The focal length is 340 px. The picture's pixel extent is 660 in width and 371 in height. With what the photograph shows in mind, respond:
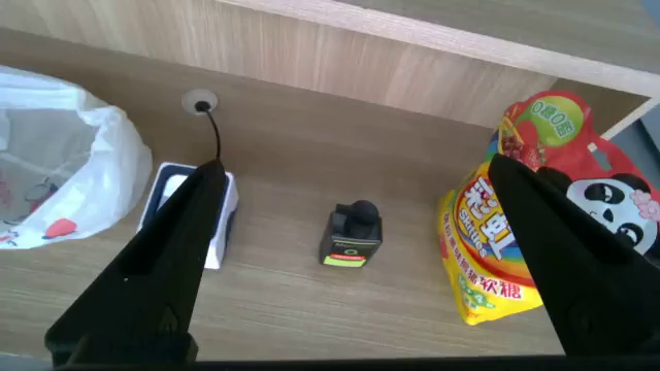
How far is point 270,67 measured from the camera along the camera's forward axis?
575 millimetres

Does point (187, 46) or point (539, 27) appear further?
point (187, 46)

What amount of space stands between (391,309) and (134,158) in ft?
1.245

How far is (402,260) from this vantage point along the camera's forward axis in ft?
1.561

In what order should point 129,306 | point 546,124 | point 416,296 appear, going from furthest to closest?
point 416,296
point 546,124
point 129,306

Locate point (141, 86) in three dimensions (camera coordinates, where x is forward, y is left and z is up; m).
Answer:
(0.563, 0.312, 0.169)

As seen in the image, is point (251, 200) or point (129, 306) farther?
point (251, 200)

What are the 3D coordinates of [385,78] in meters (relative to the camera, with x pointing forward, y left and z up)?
(0.566, -0.096, 0.181)

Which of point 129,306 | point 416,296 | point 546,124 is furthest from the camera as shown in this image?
point 416,296

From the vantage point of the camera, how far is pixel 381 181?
21.07 inches

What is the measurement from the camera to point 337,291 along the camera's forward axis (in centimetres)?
43.9

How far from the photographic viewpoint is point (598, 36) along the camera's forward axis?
0.367 meters

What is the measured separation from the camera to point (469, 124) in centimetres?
63.0

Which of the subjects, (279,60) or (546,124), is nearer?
(546,124)

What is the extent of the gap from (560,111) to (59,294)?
56.8 centimetres

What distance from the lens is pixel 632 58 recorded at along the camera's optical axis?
35.3cm

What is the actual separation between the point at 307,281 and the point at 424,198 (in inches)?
8.99

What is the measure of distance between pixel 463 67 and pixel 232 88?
1.263 ft

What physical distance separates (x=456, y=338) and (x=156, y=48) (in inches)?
25.50

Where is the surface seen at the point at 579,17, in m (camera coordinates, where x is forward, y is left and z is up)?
(0.386, -0.291, 0.197)

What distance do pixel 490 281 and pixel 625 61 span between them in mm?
271

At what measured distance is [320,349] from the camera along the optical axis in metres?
0.401

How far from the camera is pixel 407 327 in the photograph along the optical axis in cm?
43.1
